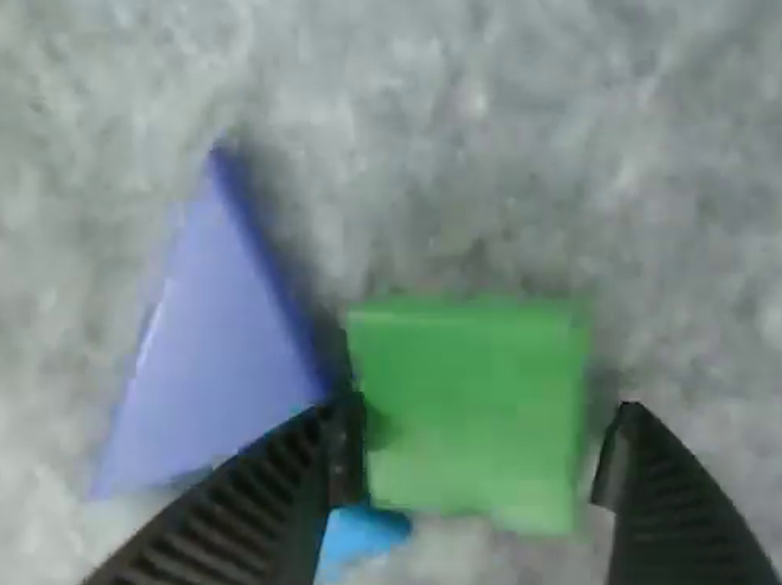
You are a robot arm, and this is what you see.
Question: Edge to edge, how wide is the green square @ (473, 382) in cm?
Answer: 3.3 cm

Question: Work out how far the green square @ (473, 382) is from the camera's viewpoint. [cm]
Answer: 11.2 cm

